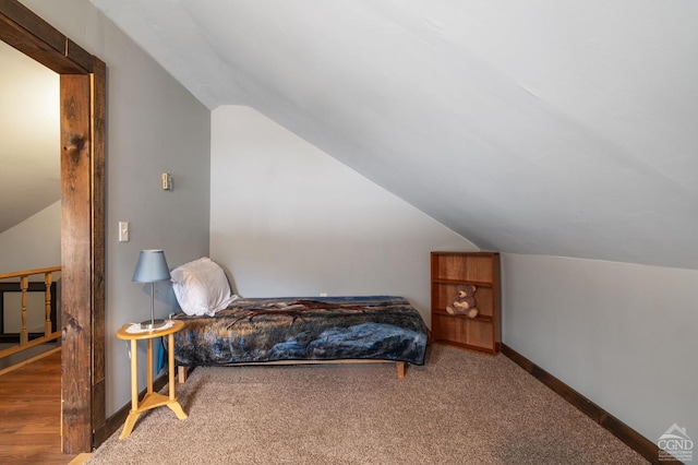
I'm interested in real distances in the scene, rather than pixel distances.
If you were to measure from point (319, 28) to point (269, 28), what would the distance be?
396 millimetres

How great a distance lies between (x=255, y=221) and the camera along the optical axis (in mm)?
3229

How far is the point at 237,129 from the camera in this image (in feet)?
10.5

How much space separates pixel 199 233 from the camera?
2914 millimetres

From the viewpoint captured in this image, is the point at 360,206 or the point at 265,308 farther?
the point at 360,206

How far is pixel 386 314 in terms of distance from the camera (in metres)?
2.43

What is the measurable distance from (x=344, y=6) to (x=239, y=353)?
2.26 metres

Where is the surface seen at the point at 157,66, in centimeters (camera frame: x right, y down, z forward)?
(-147, -127, 220)

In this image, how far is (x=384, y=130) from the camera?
5.96 ft

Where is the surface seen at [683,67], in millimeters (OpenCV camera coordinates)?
(743, -367, 637)

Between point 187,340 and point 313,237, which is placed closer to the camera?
point 187,340

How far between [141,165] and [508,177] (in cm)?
234

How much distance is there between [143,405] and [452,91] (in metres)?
2.38

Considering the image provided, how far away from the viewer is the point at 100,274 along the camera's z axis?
162 cm

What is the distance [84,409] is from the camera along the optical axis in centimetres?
154

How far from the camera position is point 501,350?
287 cm

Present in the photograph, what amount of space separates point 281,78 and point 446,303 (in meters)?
2.70

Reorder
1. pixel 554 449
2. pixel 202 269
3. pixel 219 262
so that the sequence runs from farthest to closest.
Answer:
pixel 219 262 → pixel 202 269 → pixel 554 449

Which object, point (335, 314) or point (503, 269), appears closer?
point (335, 314)

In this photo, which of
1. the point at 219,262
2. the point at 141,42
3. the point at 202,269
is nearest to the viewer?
the point at 141,42

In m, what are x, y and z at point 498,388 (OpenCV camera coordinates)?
(1.14, 1.18, 2.17)

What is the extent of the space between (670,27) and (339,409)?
2.19 m

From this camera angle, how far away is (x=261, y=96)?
2.69 metres
